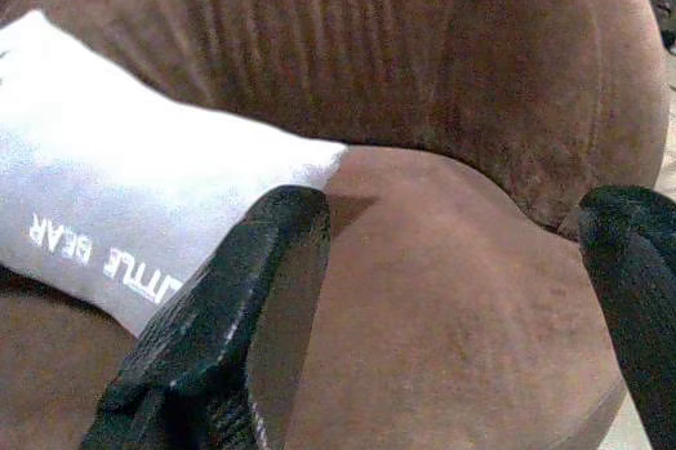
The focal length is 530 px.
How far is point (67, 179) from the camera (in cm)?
45.3
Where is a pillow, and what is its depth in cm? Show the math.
Position in the image: (127, 182)
Edge pixels: (81, 298), (168, 99)
Size in the image = √((168 - 81)² + (298 - 99)²) = 217 px
Physical size ≈ 20.0 cm
Distance = focal length · physical size / size in the image = 530 · 20.0 / 217 = 48.8 cm
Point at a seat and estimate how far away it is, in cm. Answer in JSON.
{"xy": [440, 27], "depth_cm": 70.0}
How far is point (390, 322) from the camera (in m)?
0.489
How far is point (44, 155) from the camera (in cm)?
46.1
